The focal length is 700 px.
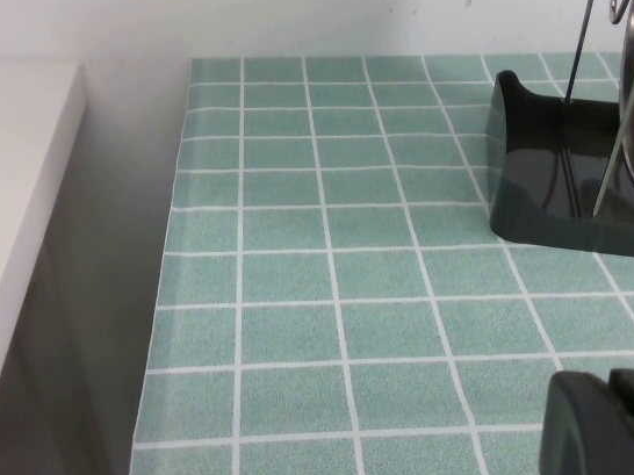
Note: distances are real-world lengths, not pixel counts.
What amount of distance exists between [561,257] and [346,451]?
186 millimetres

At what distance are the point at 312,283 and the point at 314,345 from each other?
46mm

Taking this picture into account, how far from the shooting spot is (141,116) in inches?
25.31

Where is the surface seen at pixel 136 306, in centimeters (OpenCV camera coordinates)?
(-20.1, 7.7, 78.8)

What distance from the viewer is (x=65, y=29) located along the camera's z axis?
0.59 metres

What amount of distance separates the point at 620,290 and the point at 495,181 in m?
0.11

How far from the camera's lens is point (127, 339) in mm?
820

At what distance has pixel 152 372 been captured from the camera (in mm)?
330

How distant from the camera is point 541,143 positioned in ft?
1.70

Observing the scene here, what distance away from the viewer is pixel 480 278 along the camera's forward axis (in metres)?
0.39

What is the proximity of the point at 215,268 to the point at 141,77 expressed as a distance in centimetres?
29.3

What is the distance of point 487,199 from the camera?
453 mm

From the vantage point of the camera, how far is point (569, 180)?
47.9 cm

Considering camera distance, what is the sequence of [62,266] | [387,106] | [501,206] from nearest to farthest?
[501,206] → [387,106] → [62,266]

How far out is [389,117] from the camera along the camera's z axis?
53.8cm

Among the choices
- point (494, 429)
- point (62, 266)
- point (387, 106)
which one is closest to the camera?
point (494, 429)

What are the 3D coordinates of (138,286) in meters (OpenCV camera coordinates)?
(-0.194, 0.053, 0.769)

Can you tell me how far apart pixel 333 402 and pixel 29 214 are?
0.773 ft

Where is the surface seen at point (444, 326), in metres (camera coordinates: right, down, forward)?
(0.065, 0.046, 0.358)

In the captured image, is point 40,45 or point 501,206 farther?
point 40,45

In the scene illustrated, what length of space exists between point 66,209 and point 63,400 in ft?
0.86

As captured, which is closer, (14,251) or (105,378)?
(14,251)
